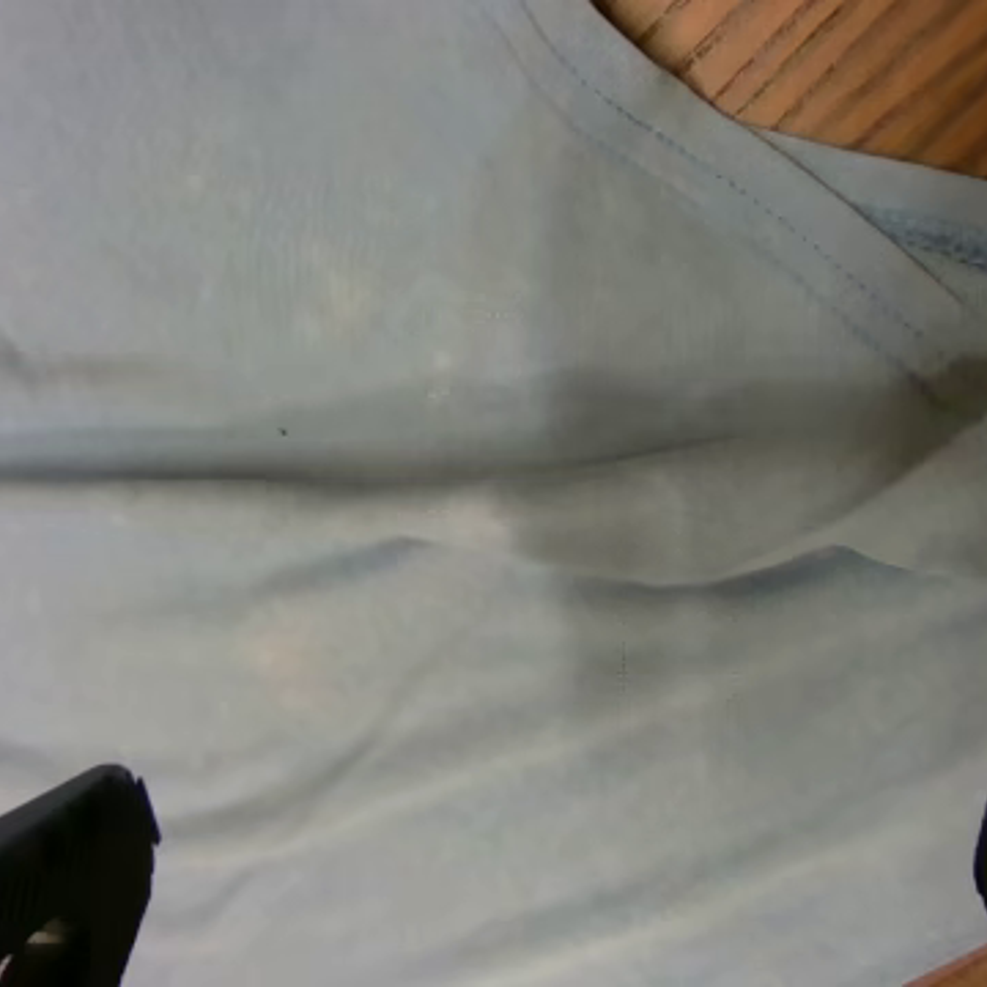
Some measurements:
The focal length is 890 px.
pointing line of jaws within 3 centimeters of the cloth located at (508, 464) yes
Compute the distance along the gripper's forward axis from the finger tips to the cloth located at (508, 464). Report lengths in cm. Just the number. 10.8
